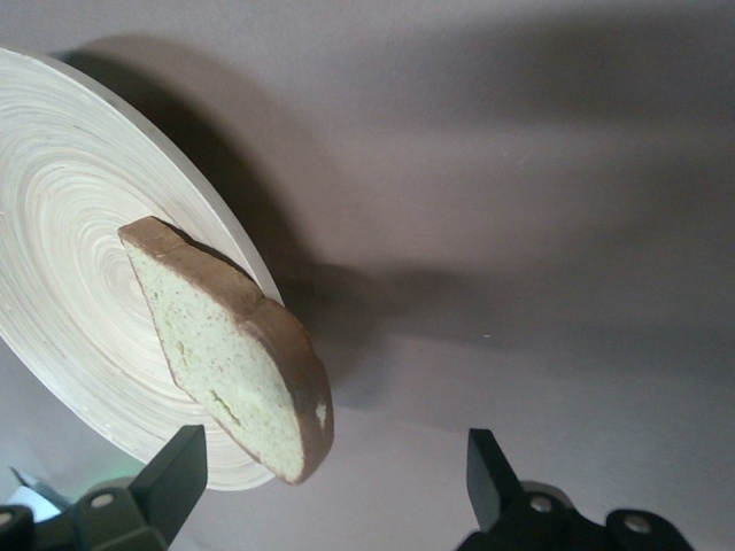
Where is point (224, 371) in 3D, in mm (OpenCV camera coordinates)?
(-70, 45, 214)

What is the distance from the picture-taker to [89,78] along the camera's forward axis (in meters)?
0.182

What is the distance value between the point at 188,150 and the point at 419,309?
0.470 feet

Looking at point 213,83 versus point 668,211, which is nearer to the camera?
point 668,211

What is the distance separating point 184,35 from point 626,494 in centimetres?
30.0

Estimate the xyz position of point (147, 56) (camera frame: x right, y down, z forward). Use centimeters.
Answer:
(-10.7, -10.6, 21.1)

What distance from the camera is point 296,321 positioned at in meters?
0.193

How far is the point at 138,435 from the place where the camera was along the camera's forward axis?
1.153 ft

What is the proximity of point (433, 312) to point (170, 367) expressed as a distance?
6.28 inches

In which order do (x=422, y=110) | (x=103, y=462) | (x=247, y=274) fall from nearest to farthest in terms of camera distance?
(x=422, y=110) → (x=247, y=274) → (x=103, y=462)

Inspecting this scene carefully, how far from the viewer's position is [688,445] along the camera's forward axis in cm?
18.9

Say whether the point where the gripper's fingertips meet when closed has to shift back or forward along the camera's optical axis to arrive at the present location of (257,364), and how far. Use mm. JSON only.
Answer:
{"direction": "forward", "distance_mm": 26}

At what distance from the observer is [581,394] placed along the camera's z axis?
0.653 ft

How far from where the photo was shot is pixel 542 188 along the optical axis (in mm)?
164

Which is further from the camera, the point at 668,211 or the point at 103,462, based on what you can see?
the point at 103,462

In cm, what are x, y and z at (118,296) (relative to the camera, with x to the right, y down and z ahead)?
(-17.5, 1.4, 30.7)

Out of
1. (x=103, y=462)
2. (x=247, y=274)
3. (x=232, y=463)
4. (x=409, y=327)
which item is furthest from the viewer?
(x=103, y=462)

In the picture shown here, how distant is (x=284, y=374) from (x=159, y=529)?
74 millimetres

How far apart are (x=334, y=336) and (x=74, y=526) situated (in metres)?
0.158

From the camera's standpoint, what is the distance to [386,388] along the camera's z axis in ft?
0.824

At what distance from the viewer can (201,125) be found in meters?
0.218

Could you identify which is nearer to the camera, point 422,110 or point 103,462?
point 422,110

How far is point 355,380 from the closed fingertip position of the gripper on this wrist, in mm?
95

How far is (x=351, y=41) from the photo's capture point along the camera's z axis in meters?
0.168

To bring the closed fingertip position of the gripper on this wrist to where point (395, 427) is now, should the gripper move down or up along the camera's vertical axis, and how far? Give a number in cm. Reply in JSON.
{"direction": "down", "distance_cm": 3.0}

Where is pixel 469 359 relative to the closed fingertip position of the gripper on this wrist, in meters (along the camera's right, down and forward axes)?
(0.059, -0.019, 0.053)

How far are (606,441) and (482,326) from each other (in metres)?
0.080
